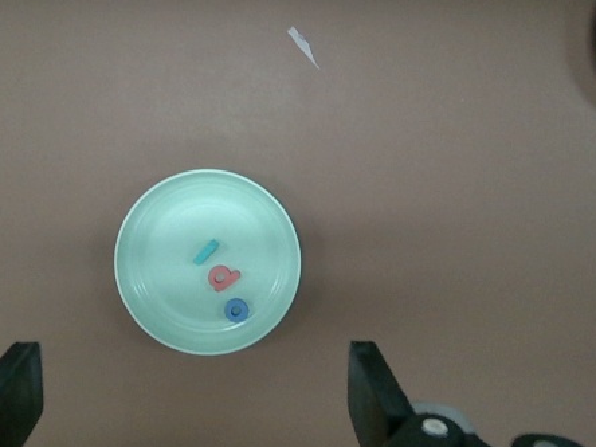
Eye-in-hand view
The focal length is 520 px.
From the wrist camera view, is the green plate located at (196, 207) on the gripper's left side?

Yes.

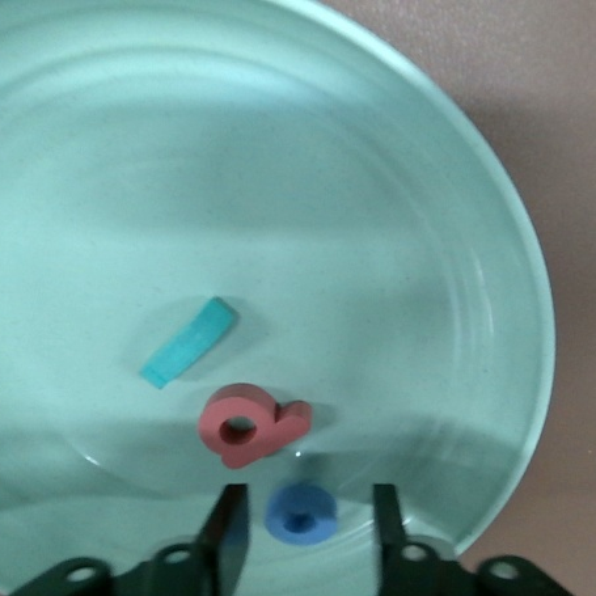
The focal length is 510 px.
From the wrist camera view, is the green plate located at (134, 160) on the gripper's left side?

Yes.

